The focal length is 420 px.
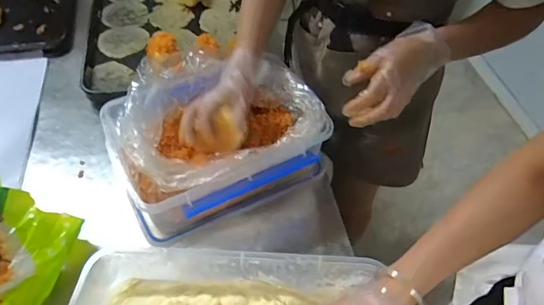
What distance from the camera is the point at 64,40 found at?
0.979 metres

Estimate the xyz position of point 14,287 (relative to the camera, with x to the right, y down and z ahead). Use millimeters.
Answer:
(-362, 190, 583)

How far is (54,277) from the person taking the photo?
62.4 centimetres

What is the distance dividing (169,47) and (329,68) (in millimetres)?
352

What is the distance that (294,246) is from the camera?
72.7 centimetres

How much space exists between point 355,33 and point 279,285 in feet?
1.503

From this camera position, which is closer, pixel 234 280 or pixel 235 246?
pixel 234 280

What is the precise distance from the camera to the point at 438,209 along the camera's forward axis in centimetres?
160.2

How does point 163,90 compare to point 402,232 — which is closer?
point 163,90

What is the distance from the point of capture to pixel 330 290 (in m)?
0.612

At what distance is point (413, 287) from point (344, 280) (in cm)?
15.7

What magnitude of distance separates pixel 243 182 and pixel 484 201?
1.159 feet

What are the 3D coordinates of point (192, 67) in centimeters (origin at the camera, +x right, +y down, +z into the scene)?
(-14.7, -15.8, 76.9)

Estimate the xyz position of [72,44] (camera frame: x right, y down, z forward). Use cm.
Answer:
(-47.1, -25.5, 97.1)

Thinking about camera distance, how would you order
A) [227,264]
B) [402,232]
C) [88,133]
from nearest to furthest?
[227,264] < [88,133] < [402,232]

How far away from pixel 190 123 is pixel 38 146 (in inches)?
13.31

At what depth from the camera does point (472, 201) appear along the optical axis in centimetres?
45.6

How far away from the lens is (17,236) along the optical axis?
2.017 ft

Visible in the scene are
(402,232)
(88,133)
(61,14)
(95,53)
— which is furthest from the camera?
(402,232)

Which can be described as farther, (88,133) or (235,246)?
(88,133)

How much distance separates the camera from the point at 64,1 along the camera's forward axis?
1.081m

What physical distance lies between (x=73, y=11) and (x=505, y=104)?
191.1cm

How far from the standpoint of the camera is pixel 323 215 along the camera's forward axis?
2.559 feet
